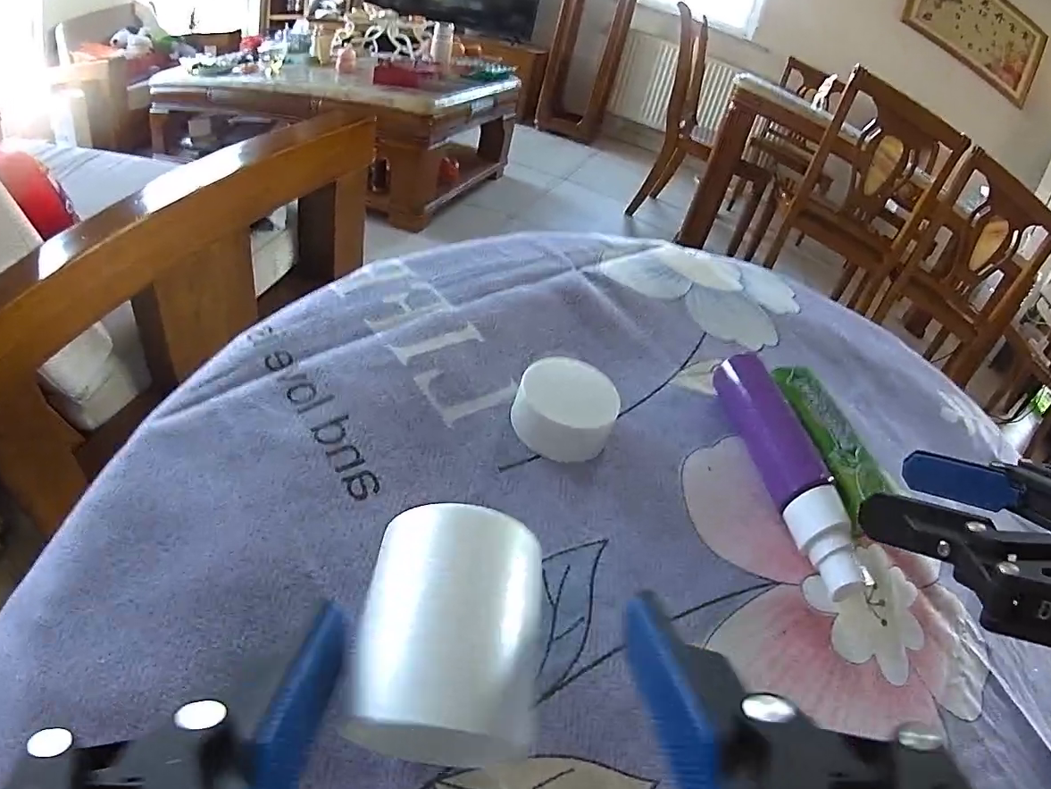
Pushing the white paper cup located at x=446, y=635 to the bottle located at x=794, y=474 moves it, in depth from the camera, farther
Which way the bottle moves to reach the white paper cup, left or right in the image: left.
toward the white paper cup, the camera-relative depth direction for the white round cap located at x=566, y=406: closer
